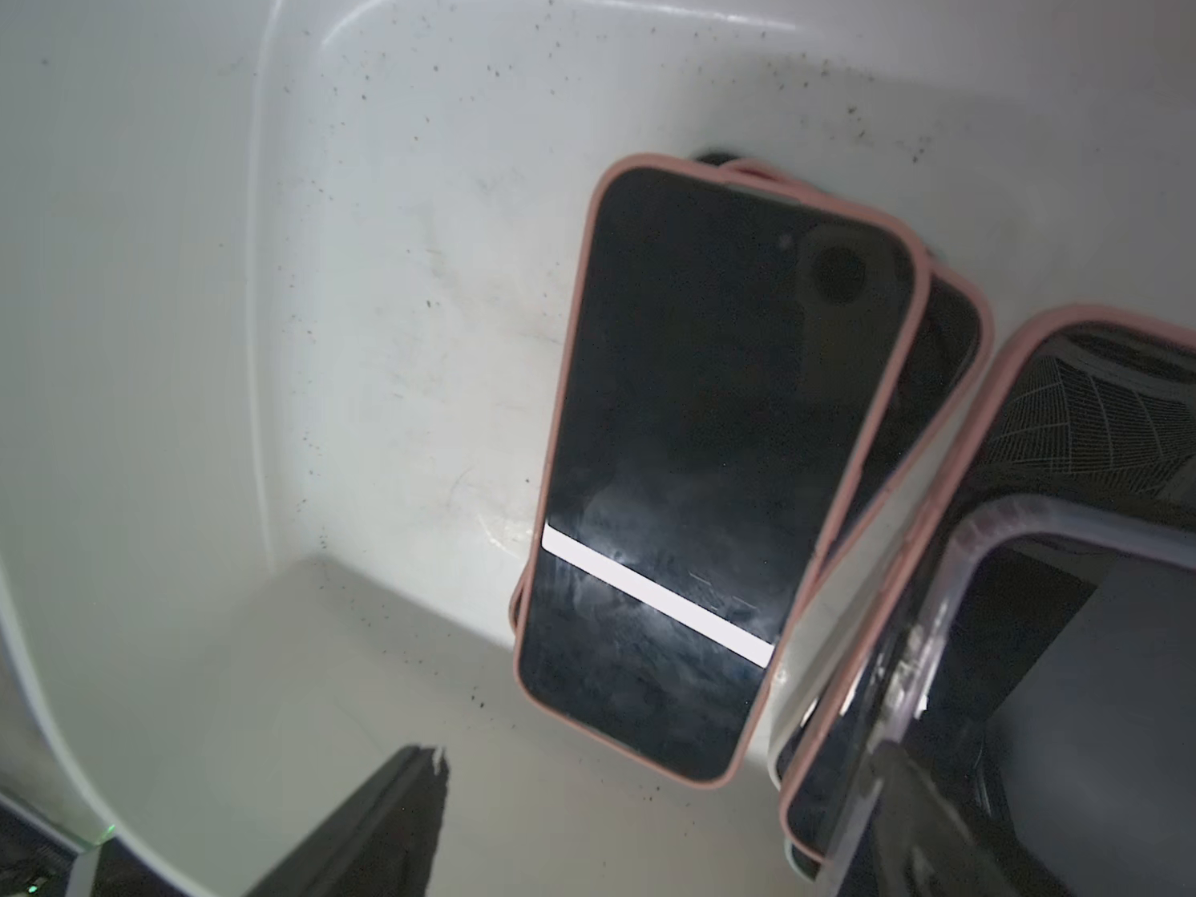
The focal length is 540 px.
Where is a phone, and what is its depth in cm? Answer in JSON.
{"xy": [749, 290], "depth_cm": 11.3}
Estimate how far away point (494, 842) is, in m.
0.187
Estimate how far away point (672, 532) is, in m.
0.135
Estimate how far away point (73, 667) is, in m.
0.157
